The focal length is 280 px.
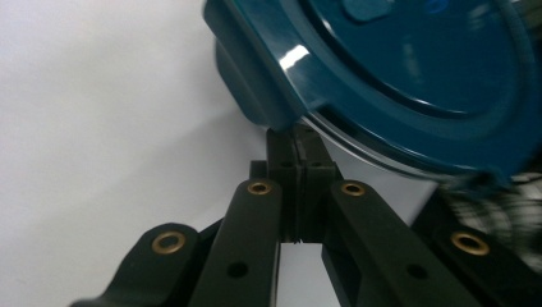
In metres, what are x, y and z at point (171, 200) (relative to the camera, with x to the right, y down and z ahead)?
(-0.042, 0.020, 0.117)

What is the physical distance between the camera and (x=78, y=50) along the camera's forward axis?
0.407 feet

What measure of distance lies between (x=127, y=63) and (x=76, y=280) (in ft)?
0.31

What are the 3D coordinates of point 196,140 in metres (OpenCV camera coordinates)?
(-0.035, -0.006, 0.129)

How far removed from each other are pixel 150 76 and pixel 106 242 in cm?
7.6

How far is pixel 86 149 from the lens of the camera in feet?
0.37

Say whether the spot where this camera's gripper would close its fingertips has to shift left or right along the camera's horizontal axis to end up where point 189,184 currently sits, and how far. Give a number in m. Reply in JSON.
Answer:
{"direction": "left", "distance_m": 0.045}

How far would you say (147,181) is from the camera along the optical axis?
4.55 inches

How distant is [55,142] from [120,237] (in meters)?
0.05

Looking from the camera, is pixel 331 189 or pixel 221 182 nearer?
pixel 331 189

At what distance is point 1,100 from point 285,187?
0.12m

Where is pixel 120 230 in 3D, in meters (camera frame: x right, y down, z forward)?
(-0.058, 0.030, 0.106)

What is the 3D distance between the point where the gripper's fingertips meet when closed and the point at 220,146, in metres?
0.04

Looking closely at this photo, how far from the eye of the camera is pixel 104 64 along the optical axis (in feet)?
0.41

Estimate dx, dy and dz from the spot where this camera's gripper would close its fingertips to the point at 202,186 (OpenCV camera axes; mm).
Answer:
(-40, 12, 11)

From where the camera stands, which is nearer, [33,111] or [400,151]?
[400,151]

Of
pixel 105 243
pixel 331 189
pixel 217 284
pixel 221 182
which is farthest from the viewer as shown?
pixel 221 182

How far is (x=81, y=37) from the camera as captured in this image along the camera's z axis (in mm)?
126

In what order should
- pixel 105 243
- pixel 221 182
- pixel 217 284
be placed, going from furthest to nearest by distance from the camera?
1. pixel 221 182
2. pixel 105 243
3. pixel 217 284

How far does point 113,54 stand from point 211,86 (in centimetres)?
4.7

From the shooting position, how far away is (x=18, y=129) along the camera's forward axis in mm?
106

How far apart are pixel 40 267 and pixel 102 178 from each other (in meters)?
0.04

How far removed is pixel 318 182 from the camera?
0.08 metres

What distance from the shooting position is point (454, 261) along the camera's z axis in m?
0.06

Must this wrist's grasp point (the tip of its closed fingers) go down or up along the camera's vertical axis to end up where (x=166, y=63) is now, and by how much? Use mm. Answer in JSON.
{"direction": "up", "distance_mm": 47}

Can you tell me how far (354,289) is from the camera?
67mm
